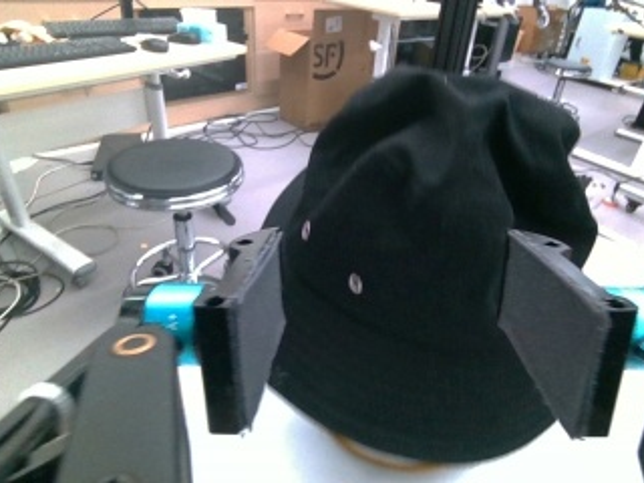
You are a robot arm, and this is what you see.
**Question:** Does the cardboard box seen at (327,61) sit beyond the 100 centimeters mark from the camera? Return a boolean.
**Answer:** true

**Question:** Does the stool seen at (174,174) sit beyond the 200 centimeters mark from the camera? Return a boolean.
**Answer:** false

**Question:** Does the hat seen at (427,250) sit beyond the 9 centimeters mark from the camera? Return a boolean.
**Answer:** true

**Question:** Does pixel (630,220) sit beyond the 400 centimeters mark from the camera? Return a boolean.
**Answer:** false

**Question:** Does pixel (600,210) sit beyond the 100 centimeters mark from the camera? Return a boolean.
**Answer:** true

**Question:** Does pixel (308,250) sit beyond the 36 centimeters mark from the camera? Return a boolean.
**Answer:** false

